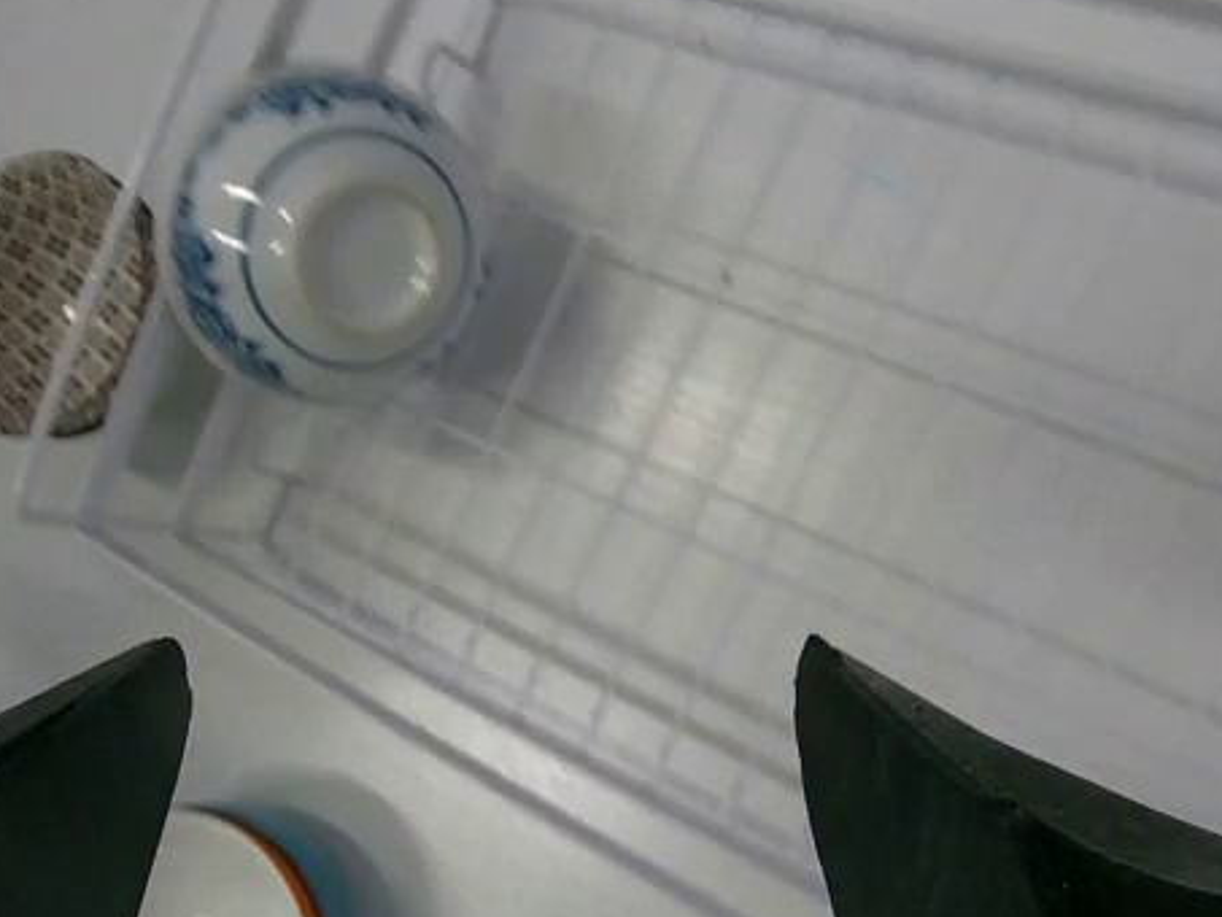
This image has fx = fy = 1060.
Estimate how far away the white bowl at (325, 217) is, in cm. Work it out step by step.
Physical span ≈ 10.5 cm
Edge pixels: (260, 381), (396, 87)
Apparent span = √((396 - 260)² + (381 - 87)²) = 324 px
Depth = focal length × physical span / apparent span = 1060 × 10.5 / 324 = 34.4 cm
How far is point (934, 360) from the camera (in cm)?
37.2
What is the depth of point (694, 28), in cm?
40.9
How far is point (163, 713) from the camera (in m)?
0.14
